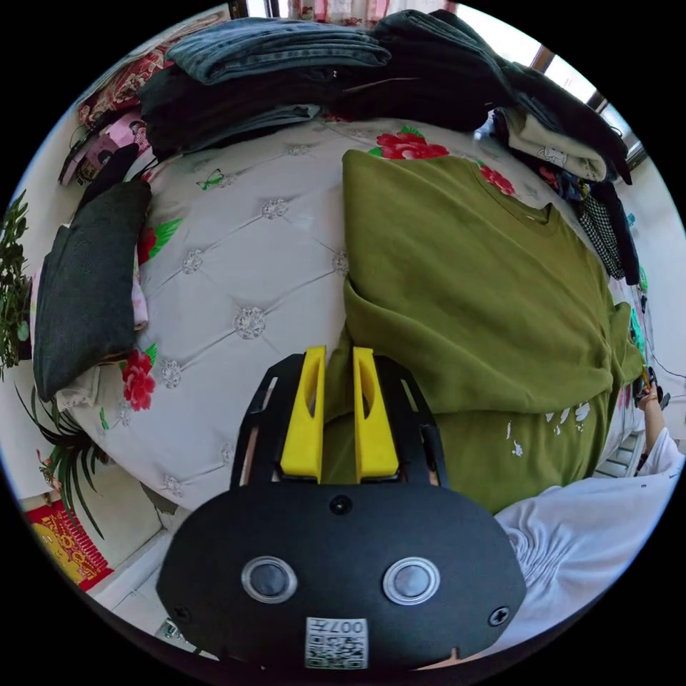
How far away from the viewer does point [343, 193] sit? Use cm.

23.8

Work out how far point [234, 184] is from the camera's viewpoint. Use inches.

9.4

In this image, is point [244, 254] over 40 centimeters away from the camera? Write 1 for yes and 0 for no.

0

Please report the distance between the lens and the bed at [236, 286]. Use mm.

221

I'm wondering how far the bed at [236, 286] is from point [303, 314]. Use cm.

9.8

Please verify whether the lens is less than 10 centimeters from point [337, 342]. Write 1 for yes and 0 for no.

0

